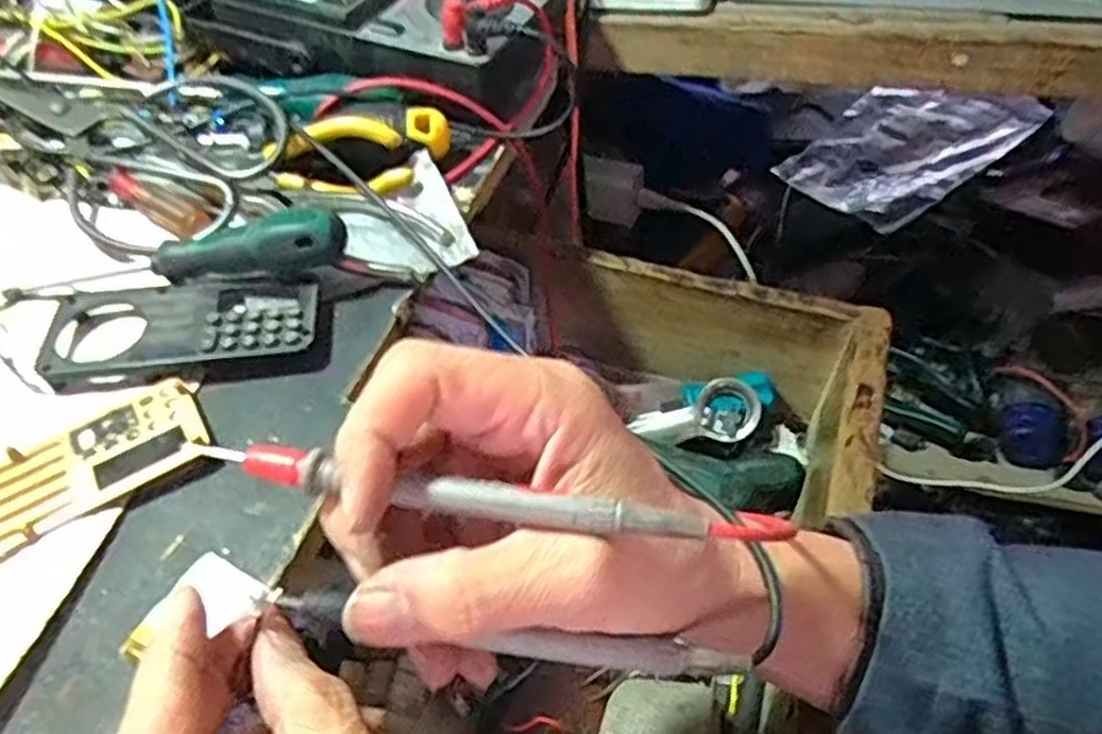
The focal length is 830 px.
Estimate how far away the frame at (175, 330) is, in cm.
33.6
